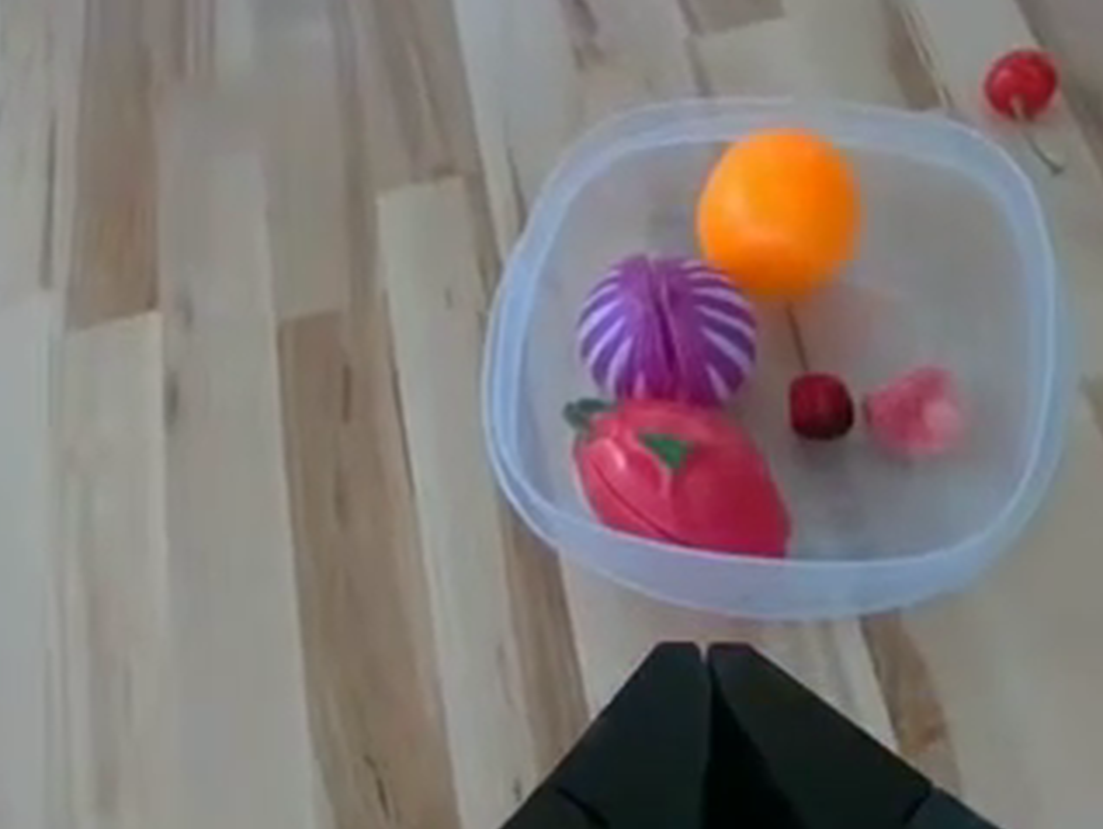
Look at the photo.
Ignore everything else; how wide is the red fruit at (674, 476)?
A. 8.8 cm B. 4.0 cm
B.

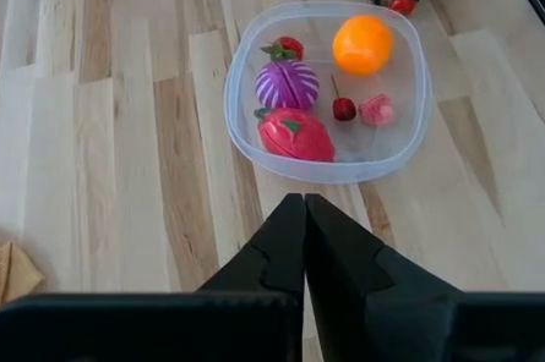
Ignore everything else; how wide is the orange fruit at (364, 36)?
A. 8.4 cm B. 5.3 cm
B.

